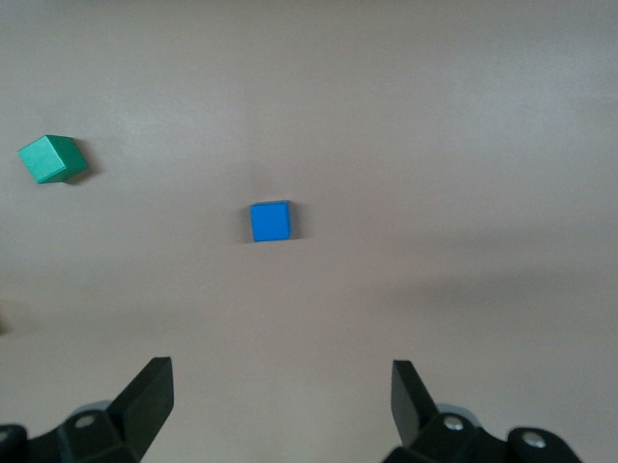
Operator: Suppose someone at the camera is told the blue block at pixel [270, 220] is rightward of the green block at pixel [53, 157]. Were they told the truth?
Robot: Yes.
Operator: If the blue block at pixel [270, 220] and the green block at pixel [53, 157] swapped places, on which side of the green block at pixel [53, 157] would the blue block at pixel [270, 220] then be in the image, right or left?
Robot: Left.
